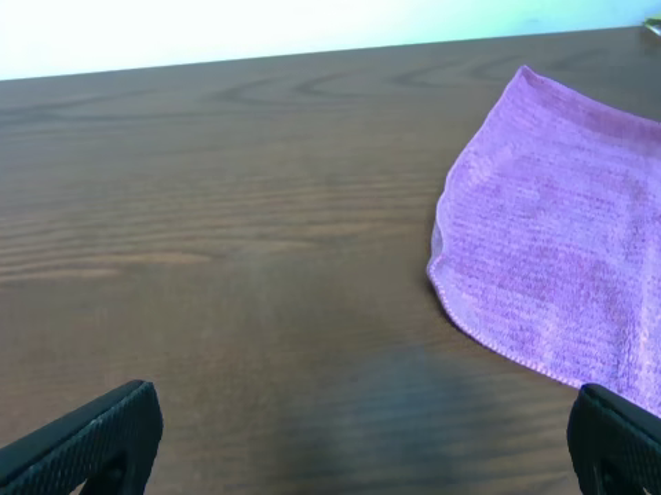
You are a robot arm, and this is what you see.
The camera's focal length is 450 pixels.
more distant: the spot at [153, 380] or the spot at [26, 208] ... The spot at [26, 208].
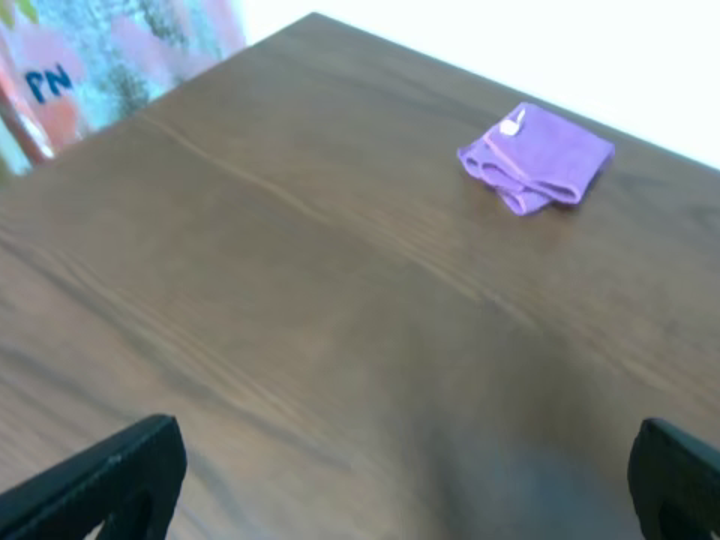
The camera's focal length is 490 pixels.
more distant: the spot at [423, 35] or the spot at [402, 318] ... The spot at [423, 35].
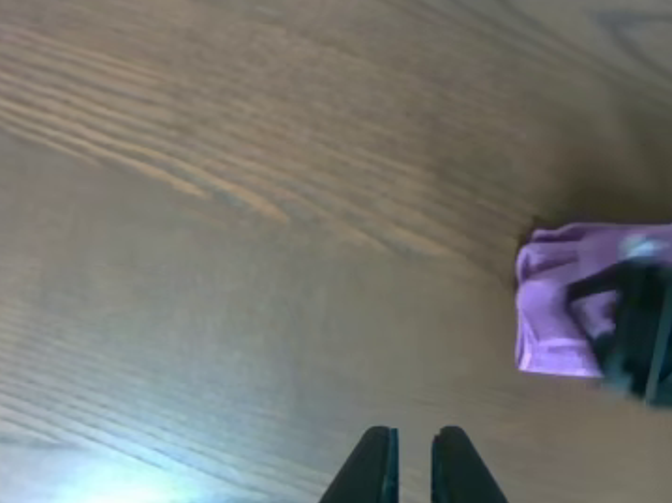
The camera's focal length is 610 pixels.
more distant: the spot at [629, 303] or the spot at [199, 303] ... The spot at [199, 303].
